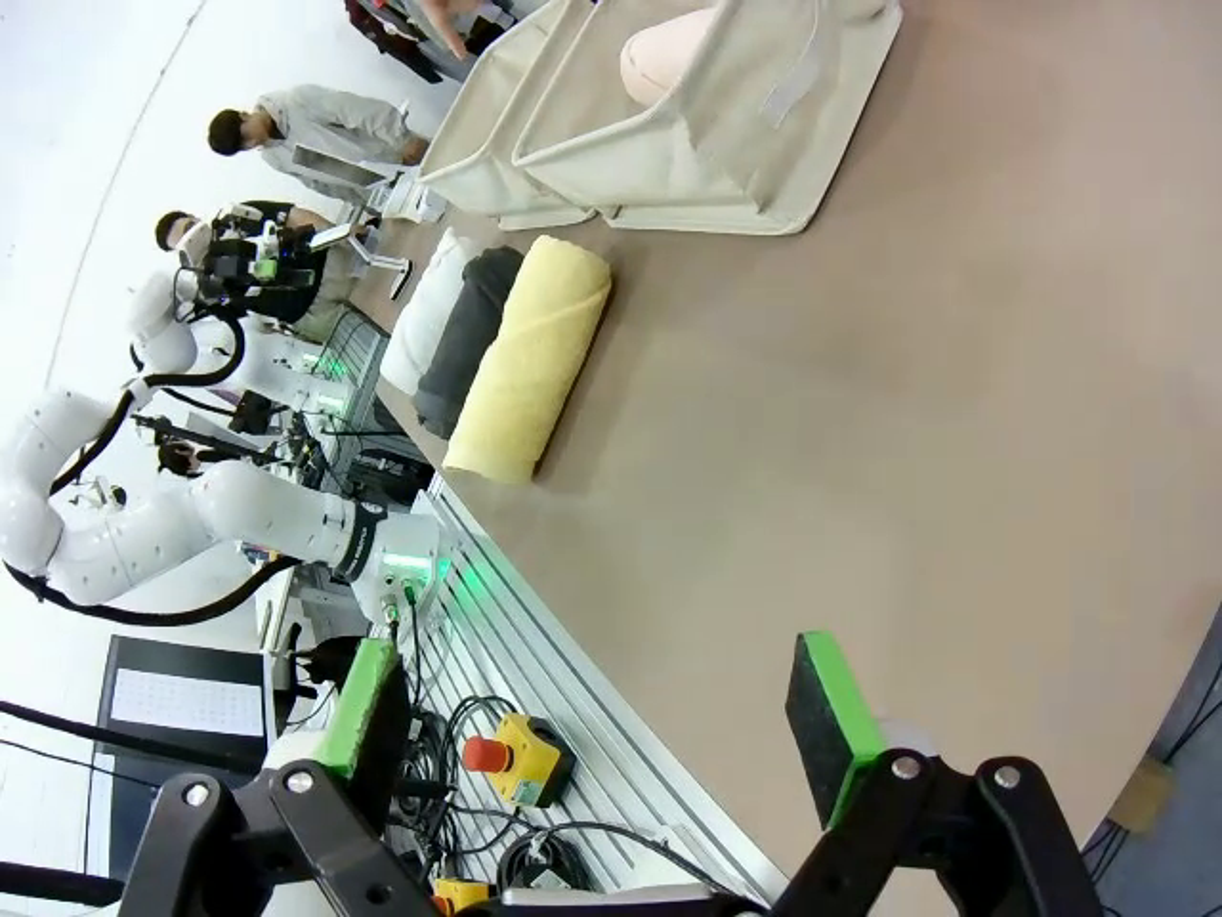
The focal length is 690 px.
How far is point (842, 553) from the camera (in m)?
0.339
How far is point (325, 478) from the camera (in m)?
2.014
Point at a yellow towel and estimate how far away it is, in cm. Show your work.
Location: (529, 356)
Edge pixels: (484, 477), (580, 247)
Size in pixels = √((580 − 484)² + (477 − 247)²) = 249 px
Real size ≈ 20.9 cm
Distance = focal length × real size / size in pixels = 690 × 20.9 / 249 = 57.9 cm
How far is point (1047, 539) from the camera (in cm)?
25.3
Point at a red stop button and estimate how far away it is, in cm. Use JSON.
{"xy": [512, 755], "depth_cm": 66.5}
